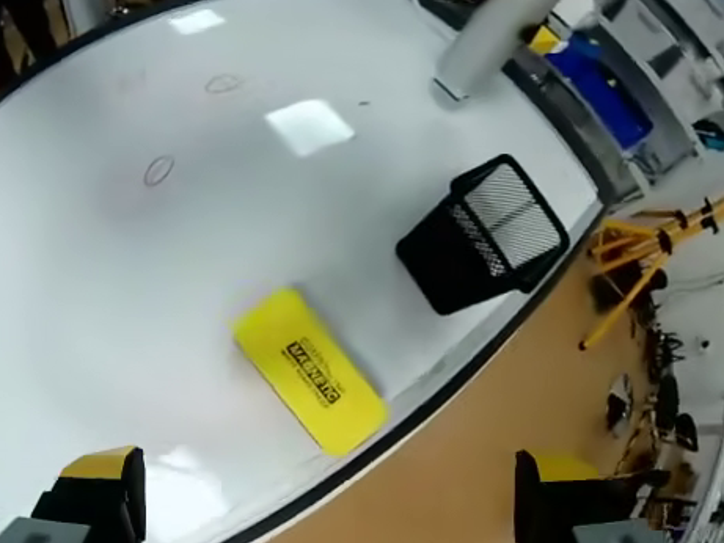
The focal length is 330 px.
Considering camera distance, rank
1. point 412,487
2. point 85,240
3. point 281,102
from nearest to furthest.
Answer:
1. point 85,240
2. point 281,102
3. point 412,487

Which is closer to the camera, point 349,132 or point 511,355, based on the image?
point 349,132

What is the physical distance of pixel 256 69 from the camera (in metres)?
0.30

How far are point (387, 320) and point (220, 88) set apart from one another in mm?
279

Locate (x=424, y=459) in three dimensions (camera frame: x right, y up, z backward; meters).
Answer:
(0.230, -0.632, -0.989)

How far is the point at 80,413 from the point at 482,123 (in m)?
0.51

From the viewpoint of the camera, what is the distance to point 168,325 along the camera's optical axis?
0.654 ft

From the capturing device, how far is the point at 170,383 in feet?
0.61

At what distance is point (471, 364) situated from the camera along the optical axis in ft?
0.87

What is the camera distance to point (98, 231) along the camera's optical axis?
0.662 ft

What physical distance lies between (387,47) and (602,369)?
1813 millimetres

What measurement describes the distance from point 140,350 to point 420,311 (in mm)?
213

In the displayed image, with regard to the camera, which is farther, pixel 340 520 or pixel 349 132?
pixel 340 520

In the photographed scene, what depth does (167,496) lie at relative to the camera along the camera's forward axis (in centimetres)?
15.9

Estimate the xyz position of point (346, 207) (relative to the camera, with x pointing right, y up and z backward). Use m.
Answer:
(-0.012, 0.053, -0.270)

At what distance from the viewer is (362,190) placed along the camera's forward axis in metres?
0.28

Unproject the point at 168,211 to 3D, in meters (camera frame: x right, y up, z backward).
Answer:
(-0.149, 0.052, -0.225)

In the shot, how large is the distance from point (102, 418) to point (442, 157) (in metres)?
0.38

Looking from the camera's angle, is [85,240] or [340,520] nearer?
[85,240]

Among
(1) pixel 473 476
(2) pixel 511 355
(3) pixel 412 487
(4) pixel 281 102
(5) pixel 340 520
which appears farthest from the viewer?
(2) pixel 511 355

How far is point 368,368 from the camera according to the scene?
9.17 inches

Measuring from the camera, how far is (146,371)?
7.27 inches

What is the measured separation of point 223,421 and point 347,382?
0.293ft
